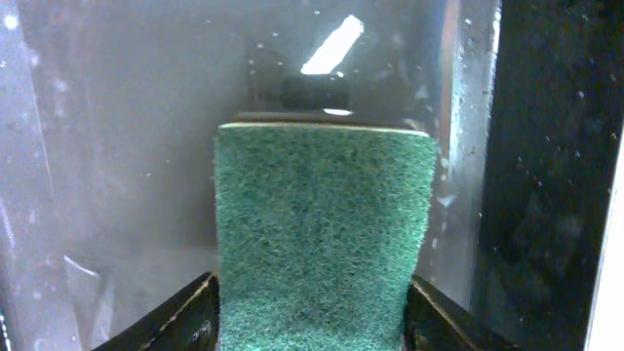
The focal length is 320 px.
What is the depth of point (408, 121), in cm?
10.6
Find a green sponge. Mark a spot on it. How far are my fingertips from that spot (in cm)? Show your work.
Where the fingertips would meet: pixel (308, 290), depth ~ 9.5 cm
Green sponge: pixel (324, 185), depth ~ 7.9 cm
Ahead = object depth - fingertip depth = 7.9 - 9.5 = -1.6 cm
Right of the fingertips ~ 0.4 cm
Down from the fingertips ~ -3.2 cm
Distance = sqrt(ahead**2 + right**2 + down**2) = sqrt((-1.6)**2 + 0.4**2 + (-3.2)**2) = 3.6 cm
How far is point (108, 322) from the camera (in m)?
0.12
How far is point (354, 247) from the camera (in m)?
0.08
